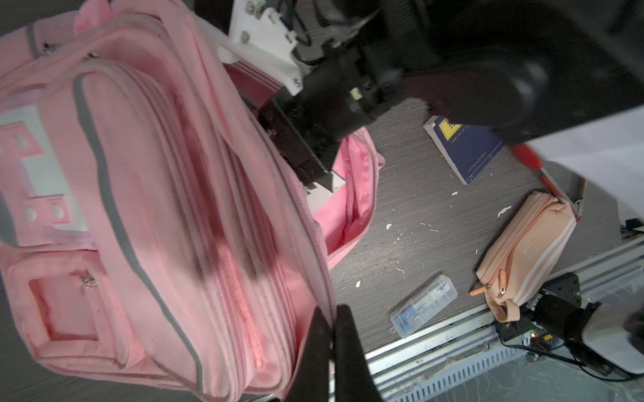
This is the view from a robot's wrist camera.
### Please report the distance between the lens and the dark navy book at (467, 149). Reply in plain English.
Measured from the camera, the dark navy book at (467, 149) is 39.0cm away.

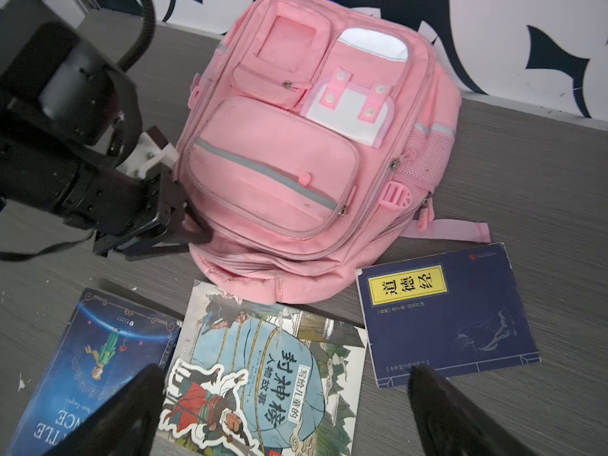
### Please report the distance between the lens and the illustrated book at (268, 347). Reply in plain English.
Measured from the camera, the illustrated book at (268, 347) is 31.8cm away.

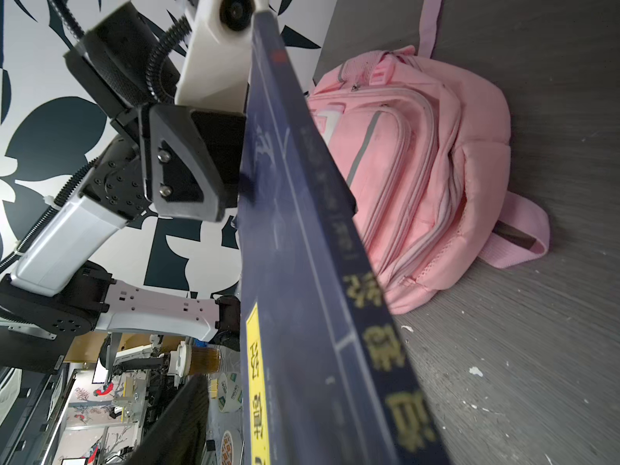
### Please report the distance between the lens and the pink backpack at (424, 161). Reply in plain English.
Measured from the camera, the pink backpack at (424, 161) is 26.9cm away.

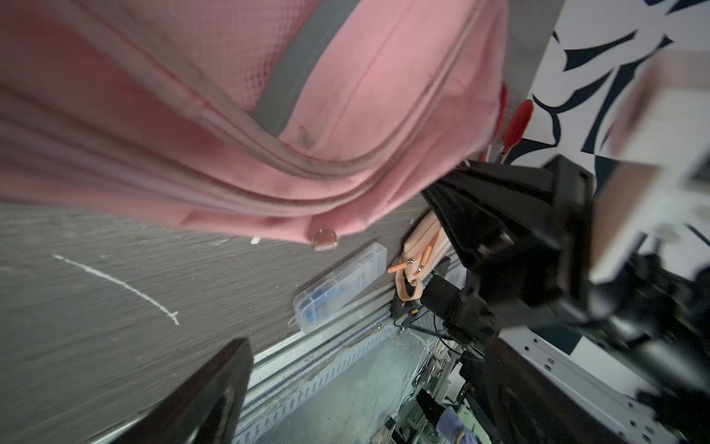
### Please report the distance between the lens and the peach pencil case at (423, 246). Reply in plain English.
Measured from the camera, the peach pencil case at (423, 246) is 37.0cm away.

